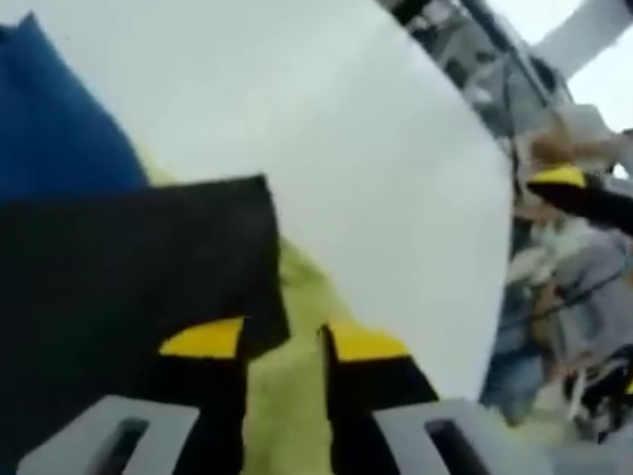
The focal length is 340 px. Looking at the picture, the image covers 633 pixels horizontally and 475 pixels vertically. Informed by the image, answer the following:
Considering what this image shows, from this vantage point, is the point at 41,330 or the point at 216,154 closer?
the point at 41,330

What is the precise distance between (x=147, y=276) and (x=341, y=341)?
82 mm

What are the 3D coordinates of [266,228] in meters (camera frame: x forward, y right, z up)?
(0.163, -0.024, 0.004)

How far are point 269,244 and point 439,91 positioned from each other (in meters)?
0.418

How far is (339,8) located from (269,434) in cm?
46.5

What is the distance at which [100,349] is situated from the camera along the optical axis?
10.8 cm

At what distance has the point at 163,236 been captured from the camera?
13.4cm

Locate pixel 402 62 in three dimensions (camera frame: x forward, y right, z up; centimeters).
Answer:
(41.4, 12.7, 23.8)

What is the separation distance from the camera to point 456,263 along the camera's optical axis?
29.8 cm

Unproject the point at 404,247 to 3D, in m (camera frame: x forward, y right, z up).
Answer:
(0.259, 0.069, -0.009)

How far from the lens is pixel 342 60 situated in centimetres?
31.6

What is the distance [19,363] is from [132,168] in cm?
10.3

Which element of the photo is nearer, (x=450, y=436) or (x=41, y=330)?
(x=450, y=436)

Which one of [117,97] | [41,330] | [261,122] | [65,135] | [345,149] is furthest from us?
[345,149]

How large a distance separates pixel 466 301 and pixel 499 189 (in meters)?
0.240

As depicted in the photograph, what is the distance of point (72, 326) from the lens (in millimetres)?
102

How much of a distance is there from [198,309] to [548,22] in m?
4.342

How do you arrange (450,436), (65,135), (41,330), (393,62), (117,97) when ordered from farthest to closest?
(393,62) > (117,97) > (65,135) > (41,330) > (450,436)

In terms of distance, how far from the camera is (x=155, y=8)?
19.4 cm

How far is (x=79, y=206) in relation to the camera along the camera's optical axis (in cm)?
11.7

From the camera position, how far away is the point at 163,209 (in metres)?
0.138

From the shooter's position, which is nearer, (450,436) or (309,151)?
(450,436)

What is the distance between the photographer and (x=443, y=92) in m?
0.463
